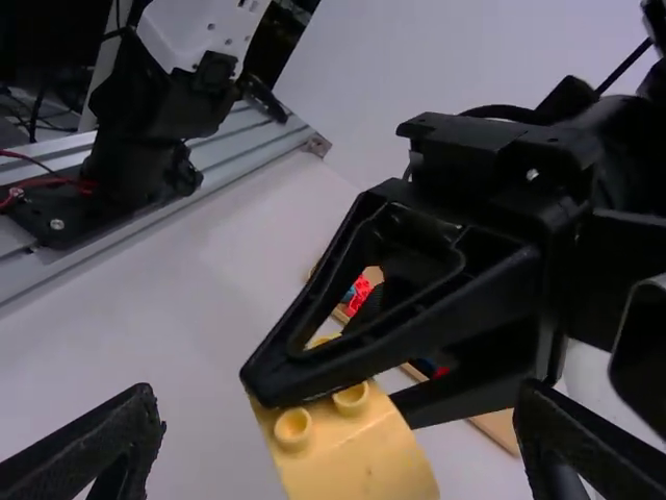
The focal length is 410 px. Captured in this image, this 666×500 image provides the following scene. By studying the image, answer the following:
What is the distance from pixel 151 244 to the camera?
1.397ft

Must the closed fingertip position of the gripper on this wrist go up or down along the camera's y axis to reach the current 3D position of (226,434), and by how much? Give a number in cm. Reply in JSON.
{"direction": "down", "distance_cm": 11.1}

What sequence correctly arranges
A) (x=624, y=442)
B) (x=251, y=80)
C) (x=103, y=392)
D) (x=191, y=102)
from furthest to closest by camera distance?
(x=251, y=80) → (x=191, y=102) → (x=103, y=392) → (x=624, y=442)

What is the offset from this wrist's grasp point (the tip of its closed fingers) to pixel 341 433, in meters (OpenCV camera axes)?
(0.001, 0.007, 0.000)

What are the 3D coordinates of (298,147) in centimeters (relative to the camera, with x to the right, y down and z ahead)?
(-6.8, -20.1, 76.3)

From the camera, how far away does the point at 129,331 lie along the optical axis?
345 mm

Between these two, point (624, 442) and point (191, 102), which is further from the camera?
point (191, 102)

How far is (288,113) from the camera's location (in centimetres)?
80.9

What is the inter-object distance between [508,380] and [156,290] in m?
0.347

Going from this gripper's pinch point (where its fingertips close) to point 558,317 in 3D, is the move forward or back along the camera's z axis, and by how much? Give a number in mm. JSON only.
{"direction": "forward", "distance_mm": 36}

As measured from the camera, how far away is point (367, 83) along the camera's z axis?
75.0 cm

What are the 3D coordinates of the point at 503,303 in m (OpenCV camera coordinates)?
(0.044, 0.013, 0.106)

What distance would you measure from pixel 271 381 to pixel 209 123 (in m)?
0.305

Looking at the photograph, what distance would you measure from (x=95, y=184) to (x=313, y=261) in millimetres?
284

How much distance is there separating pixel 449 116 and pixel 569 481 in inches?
4.42

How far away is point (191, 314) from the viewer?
1.291 ft

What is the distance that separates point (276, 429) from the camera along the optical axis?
0.095 metres

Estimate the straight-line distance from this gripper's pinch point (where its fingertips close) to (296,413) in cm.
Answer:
1.1

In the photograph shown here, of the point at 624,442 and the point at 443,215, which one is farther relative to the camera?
the point at 443,215

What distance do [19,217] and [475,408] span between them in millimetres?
348

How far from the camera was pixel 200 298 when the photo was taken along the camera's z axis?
41.2cm

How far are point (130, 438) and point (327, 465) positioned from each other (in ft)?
0.138

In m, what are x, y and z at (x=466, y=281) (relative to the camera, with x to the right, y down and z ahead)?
(0.033, 0.007, 0.101)

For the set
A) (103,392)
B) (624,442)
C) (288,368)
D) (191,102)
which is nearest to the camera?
(624,442)

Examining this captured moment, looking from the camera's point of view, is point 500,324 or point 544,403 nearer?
point 544,403

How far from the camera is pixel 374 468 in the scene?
0.092m

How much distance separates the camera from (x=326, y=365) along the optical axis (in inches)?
3.88
